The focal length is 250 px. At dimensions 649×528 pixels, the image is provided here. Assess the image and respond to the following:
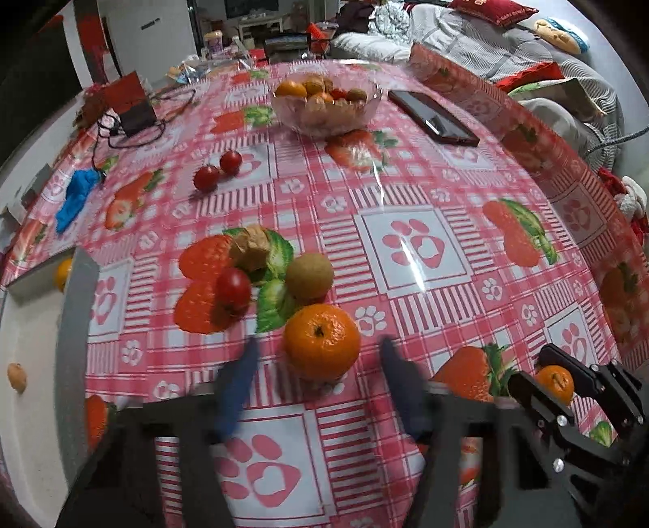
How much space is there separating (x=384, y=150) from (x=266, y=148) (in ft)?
0.39

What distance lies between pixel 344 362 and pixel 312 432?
0.143ft

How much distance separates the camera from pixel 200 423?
0.195ft

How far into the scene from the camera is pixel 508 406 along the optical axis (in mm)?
59

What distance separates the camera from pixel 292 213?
17.9 cm

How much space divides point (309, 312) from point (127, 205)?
0.769ft

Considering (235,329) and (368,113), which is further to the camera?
(368,113)

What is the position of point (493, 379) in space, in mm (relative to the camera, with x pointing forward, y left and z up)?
(116, -108, -63)

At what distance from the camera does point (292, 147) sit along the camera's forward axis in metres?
0.22

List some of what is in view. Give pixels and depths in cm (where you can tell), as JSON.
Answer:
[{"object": "brown kiwi-like fruit", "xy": [309, 276], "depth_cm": 13.0}, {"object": "cherry tomato", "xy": [233, 288], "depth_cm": 13.0}, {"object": "grey-walled white tray", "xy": [77, 324]}, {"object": "dark phone", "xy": [433, 117], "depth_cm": 25.3}, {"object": "blue glove", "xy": [75, 200]}]

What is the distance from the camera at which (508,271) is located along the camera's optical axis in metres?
0.15

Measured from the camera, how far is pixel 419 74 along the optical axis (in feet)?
1.23

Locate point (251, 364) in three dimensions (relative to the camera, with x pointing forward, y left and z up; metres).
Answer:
(0.098, 0.028, -0.037)

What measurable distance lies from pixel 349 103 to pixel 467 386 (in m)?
0.25

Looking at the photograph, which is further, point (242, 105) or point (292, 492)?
point (242, 105)

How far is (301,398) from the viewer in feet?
0.39

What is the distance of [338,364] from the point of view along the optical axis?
0.342ft
